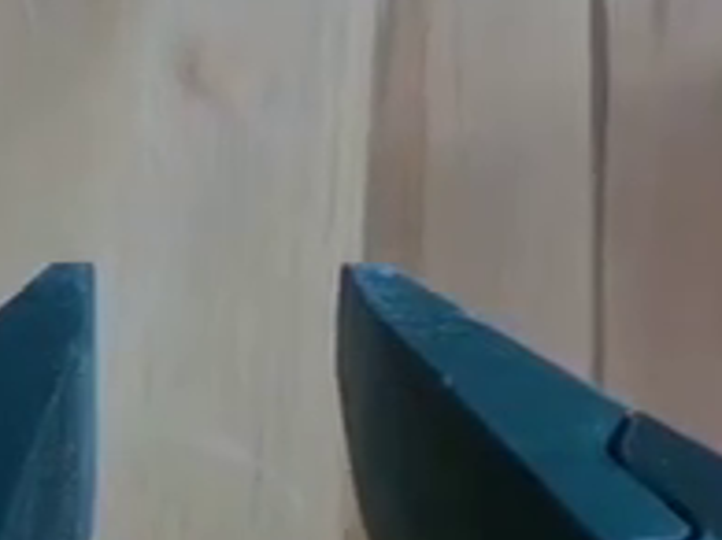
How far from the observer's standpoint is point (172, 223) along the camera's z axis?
0.709 feet

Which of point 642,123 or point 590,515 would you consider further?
point 642,123

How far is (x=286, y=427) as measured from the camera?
0.705ft

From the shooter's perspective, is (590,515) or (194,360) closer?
(590,515)

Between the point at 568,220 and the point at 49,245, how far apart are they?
0.097m

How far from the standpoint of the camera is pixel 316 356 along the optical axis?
0.717 ft

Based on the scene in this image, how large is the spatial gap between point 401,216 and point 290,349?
3.3 cm

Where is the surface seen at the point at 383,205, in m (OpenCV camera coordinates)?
(0.003, -0.012, 0.228)

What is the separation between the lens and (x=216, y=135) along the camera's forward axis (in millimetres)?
222

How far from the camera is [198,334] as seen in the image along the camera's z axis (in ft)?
0.701

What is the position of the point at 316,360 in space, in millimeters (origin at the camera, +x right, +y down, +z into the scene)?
(-9, 16, 218)

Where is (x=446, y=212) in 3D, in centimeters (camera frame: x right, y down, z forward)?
(1.5, -1.1, 23.1)

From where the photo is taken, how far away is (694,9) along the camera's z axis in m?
0.254

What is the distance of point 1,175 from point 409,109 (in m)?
0.078

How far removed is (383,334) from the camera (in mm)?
93

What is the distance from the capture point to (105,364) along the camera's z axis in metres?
0.208

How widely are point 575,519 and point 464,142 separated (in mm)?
171

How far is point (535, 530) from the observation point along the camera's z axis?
0.072m

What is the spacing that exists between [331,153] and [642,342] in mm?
66

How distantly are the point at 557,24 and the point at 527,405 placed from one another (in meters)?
0.176
